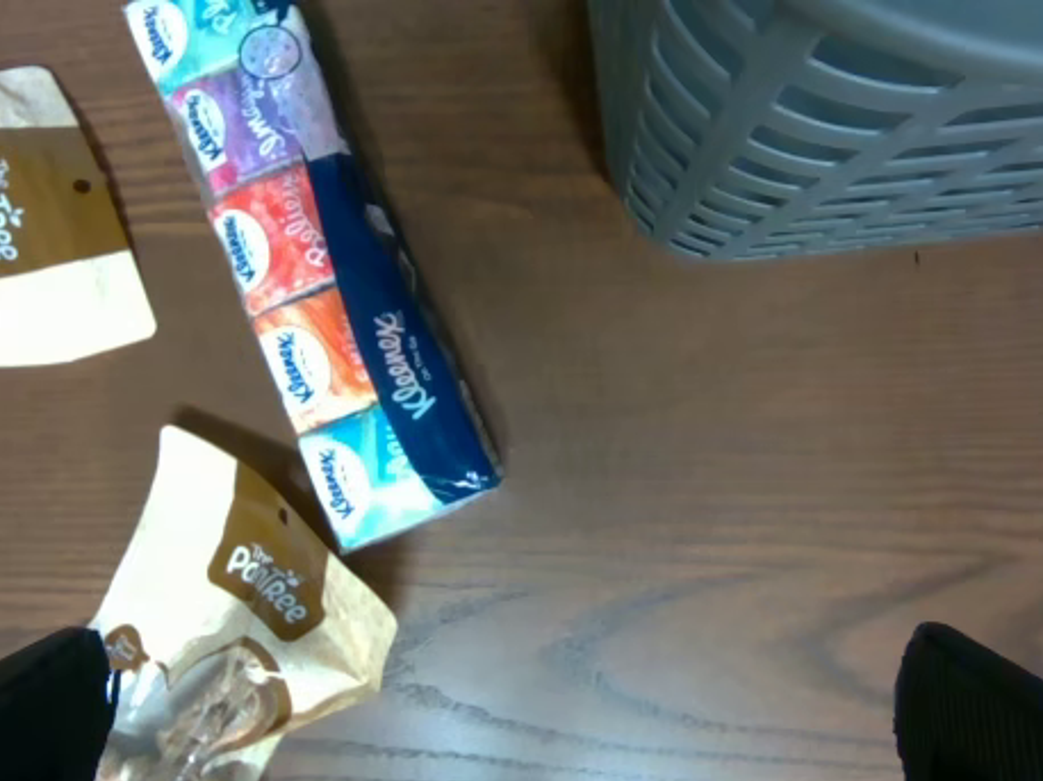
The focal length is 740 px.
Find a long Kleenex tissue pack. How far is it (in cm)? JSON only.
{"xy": [376, 397], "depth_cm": 30.5}
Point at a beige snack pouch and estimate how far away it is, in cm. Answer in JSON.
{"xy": [244, 627], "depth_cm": 33.2}
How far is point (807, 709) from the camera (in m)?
0.35
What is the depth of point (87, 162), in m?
0.37
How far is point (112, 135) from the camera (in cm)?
38.4
